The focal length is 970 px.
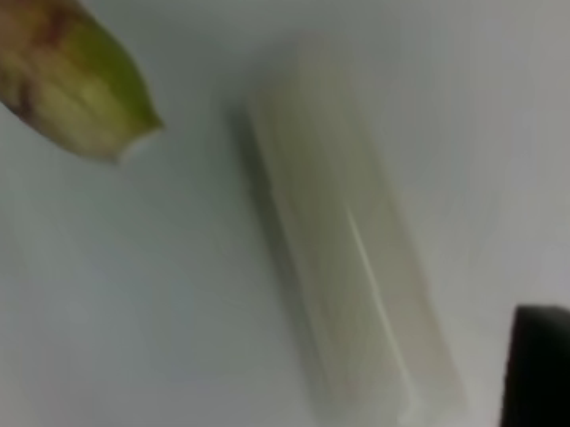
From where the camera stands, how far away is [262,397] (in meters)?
0.399

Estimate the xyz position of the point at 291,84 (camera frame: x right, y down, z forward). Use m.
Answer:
(0.003, -0.058, 0.439)

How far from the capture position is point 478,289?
1.383 feet

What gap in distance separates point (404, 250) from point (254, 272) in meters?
0.064

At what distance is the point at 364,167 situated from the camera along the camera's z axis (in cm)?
42.4

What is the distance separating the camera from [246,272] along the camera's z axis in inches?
16.37

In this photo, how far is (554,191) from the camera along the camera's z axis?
17.27 inches

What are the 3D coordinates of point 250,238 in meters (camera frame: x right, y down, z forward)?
(-0.015, 0.011, 0.421)

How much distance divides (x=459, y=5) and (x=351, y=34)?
53 mm

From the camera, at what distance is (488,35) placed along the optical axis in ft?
1.518

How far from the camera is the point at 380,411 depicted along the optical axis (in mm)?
385

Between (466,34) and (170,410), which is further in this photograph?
(466,34)

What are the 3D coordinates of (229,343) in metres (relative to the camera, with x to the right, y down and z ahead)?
(-0.023, 0.054, 0.406)

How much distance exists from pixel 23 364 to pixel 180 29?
0.171 metres

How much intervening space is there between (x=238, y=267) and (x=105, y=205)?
0.065 metres

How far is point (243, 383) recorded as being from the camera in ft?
1.314

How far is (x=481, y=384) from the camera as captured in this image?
40.8cm

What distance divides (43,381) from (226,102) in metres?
0.148

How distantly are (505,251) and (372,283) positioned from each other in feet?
0.236
